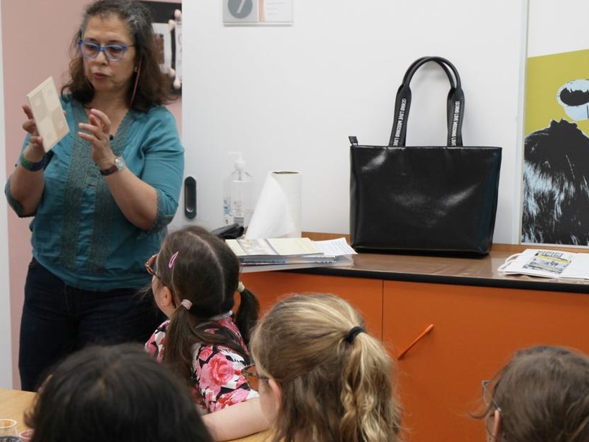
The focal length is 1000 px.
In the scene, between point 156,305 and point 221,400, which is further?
point 156,305

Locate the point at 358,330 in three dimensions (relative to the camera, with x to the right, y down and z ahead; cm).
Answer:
(11, 18, 167)

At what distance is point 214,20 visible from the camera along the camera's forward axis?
3465 mm

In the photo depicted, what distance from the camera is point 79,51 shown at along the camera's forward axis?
9.69 feet

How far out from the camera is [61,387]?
1.09 m

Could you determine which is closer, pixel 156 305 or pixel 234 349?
pixel 234 349

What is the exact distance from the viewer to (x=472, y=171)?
293 centimetres

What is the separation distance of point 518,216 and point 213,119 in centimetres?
110

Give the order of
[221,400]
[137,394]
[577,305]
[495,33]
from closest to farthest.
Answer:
[137,394] < [221,400] < [577,305] < [495,33]

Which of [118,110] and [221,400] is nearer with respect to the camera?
[221,400]

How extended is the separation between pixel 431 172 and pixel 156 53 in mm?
874

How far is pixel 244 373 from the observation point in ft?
7.10

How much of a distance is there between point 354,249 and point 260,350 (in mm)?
1448

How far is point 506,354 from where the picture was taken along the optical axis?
2.72 m

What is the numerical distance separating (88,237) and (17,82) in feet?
4.41

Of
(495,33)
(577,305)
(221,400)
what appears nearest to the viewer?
(221,400)

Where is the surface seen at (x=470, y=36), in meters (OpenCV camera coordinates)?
(0.55, -0.57, 3.14)

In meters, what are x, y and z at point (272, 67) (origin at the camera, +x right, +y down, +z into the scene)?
(-0.07, -0.52, 3.39)

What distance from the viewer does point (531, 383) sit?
1.52m

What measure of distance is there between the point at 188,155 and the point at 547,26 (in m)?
1.30

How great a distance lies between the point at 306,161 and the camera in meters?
3.39

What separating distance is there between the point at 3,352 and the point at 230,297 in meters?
1.91

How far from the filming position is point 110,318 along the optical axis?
2.80 meters
